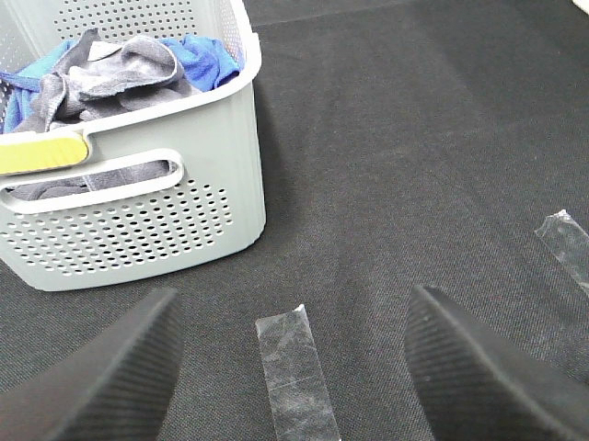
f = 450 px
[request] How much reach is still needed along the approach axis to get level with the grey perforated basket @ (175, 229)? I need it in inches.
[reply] Roughly 9.5in.
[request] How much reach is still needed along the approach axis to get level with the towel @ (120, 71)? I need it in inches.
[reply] Roughly 14.9in.
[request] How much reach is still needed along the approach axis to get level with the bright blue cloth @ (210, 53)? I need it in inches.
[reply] Roughly 17.1in.
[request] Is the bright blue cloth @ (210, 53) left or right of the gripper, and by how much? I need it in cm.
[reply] Left by 8.6cm.
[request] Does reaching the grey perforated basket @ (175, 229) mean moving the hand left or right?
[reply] Left.
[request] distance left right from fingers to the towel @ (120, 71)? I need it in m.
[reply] Left by 0.169m.
